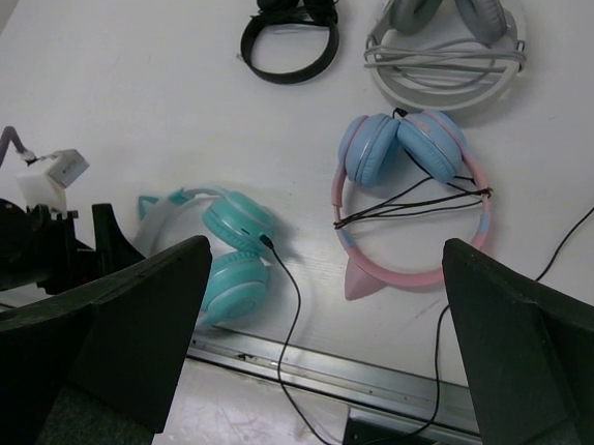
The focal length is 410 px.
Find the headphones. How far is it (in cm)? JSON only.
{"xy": [453, 77], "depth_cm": 52.9}
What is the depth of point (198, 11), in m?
0.677
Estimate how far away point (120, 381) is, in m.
0.090
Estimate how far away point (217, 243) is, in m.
0.531
